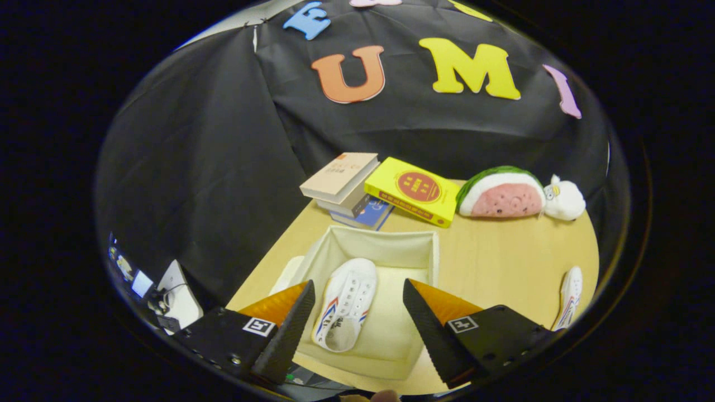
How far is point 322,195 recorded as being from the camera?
1.696 ft

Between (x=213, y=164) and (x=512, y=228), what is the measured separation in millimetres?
1178

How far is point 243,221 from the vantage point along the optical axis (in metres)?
0.780

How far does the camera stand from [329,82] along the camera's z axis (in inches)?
24.01

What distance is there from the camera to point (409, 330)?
0.810ft

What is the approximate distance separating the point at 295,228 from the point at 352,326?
430 millimetres

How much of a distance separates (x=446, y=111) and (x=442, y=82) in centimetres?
14.2

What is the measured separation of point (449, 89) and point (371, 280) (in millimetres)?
762

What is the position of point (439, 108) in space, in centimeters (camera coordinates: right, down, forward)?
(29.7, -43.1, 55.5)

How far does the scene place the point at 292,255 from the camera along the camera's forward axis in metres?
0.479

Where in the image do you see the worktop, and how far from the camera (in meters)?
[497, 262], 0.324 meters

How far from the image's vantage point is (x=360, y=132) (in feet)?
2.428

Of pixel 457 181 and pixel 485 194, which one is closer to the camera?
pixel 485 194

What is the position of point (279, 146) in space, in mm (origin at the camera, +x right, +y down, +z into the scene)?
(-431, -347, 811)

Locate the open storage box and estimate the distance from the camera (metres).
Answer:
(385, 237), 0.303 metres

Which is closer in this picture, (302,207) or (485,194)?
(485,194)

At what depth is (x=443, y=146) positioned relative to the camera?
0.649m

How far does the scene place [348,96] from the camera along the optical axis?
0.641m

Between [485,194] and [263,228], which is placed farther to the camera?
[263,228]
